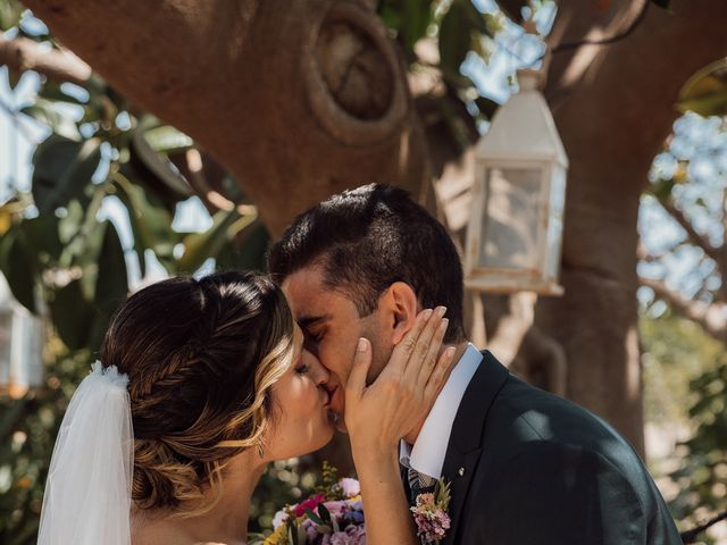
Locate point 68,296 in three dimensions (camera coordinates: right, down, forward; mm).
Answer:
(-1418, 117, 5508)

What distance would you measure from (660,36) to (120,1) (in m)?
2.53

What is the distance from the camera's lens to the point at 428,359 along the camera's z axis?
2.61m

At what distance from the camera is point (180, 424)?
8.82ft

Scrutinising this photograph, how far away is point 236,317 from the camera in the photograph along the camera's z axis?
274 centimetres

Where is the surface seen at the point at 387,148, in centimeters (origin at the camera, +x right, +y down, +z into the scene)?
(8, -40, 369)

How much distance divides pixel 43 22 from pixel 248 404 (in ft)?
4.36

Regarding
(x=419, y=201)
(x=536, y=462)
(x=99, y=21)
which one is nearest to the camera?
(x=536, y=462)

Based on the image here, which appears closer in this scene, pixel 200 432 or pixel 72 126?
pixel 200 432

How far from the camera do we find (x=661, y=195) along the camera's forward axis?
691 cm

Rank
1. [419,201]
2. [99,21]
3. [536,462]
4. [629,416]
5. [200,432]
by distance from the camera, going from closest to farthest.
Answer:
[536,462] → [200,432] → [99,21] → [419,201] → [629,416]

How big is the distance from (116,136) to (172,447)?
3.12 m

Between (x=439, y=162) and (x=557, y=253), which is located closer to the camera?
(x=557, y=253)

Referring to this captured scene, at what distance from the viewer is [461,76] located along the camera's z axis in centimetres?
548

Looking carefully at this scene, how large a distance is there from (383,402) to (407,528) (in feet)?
0.92

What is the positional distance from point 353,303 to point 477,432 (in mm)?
466

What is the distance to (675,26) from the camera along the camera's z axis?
187 inches

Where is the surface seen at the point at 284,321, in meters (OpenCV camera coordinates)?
(-0.19, 0.12, 2.76)

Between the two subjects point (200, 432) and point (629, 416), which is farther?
point (629, 416)

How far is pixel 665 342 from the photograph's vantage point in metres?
27.4

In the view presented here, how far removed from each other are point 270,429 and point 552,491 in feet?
2.83

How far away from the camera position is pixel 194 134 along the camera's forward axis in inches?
142

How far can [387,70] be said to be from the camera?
3678 mm
